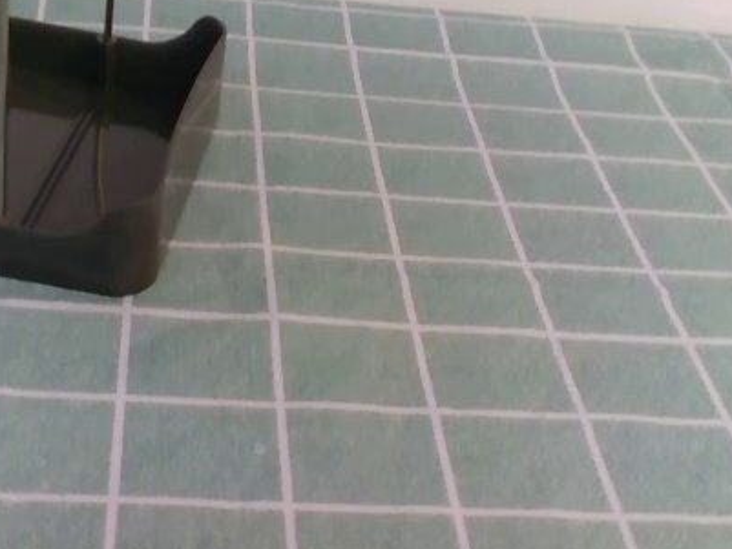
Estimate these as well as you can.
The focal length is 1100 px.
depth at the spot at pixel (6, 205) ... 40.2 centimetres
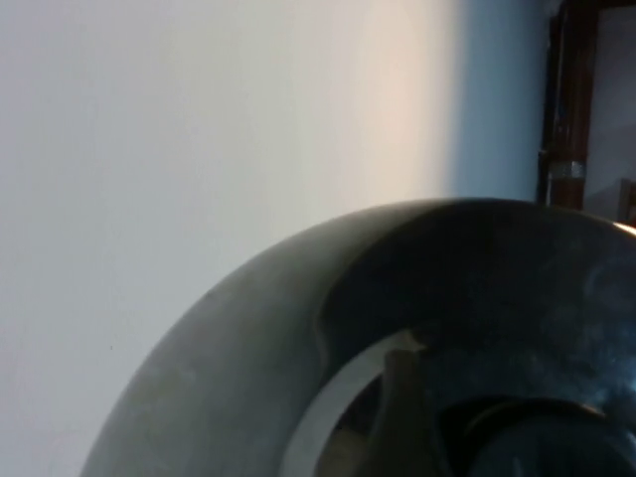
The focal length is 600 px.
depth at the spot at pixel (471, 295) ... 12.7 centimetres
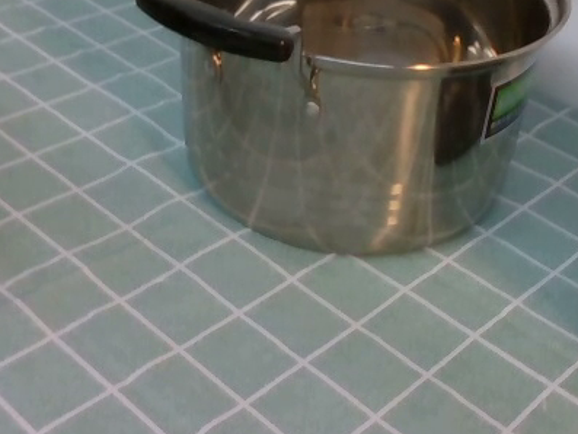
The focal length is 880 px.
depth at the spot at pixel (22, 424) ... 39.4 centimetres
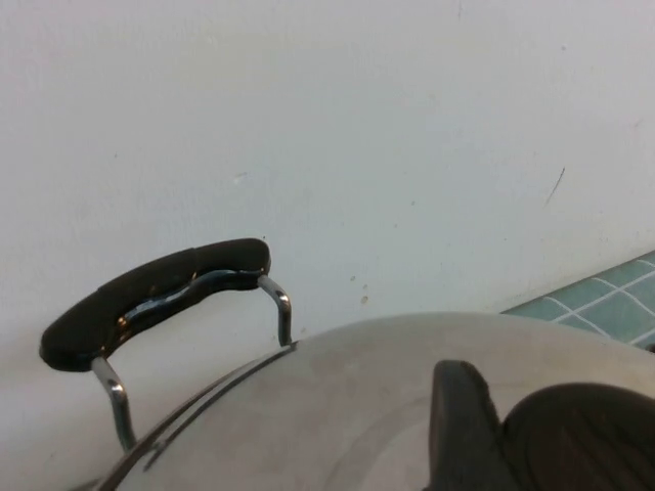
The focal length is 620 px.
depth at the spot at pixel (159, 227) ... 27.3 centimetres
